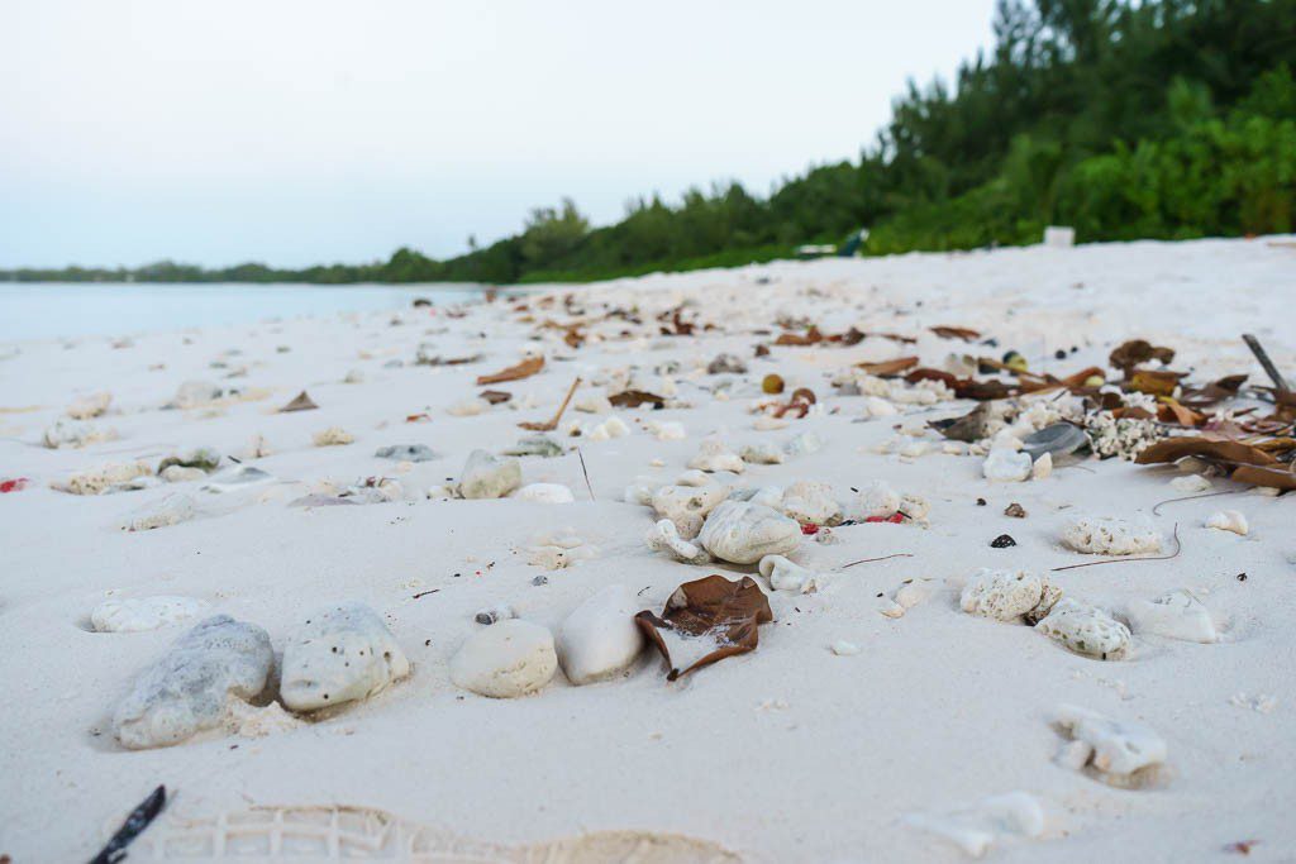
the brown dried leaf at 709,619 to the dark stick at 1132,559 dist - 34 centimeters.
